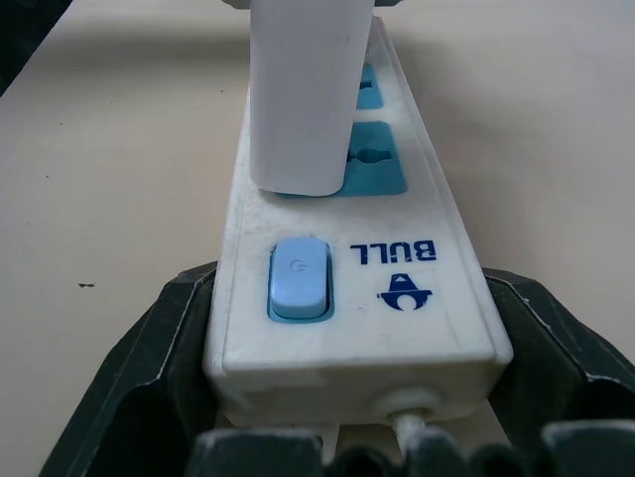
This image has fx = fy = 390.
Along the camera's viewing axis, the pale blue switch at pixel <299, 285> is 73 millimetres out.
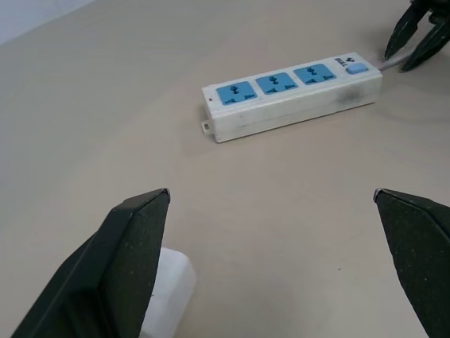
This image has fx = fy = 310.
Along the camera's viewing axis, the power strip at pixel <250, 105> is 288 millimetres out.
